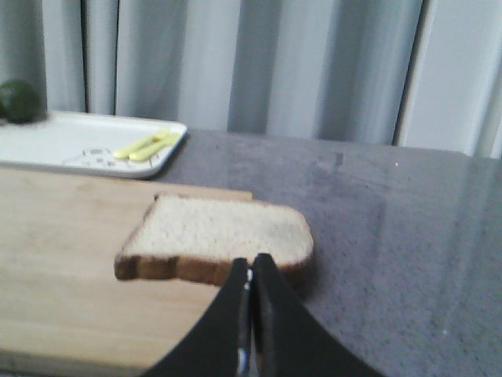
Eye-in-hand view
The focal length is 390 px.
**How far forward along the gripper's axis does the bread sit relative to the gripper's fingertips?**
about 15.3 cm

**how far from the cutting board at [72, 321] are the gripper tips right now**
about 15.5 cm

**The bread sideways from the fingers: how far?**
left: 4.8 cm

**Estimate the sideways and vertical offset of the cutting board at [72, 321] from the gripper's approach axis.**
left: 10.4 cm; down: 8.3 cm

